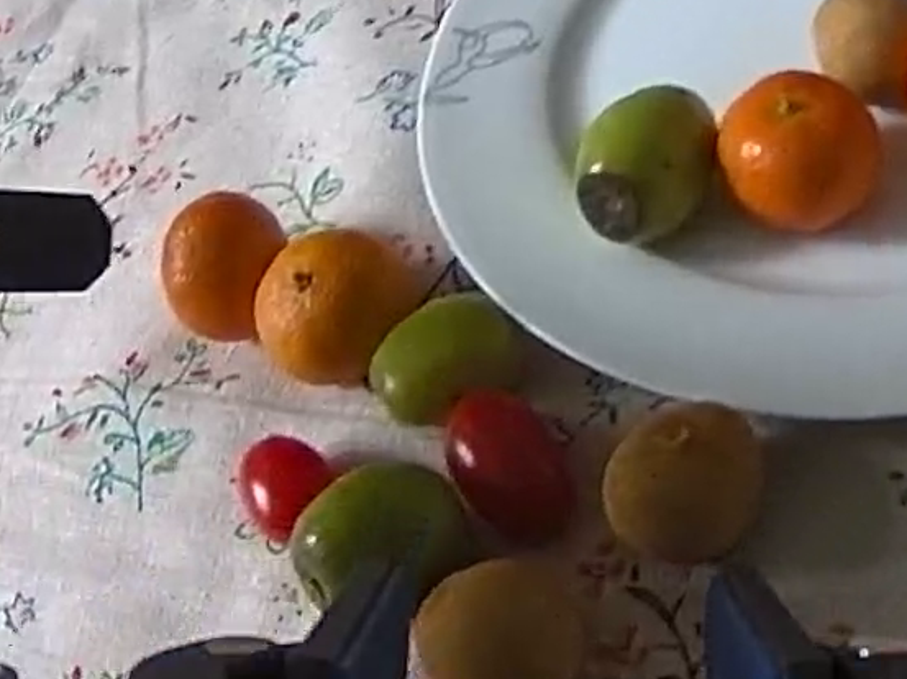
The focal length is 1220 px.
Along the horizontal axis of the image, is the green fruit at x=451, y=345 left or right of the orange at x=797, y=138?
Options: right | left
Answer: left
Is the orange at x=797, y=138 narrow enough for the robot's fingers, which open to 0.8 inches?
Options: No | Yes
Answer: No
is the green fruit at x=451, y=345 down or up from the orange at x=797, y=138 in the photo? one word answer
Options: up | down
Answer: down
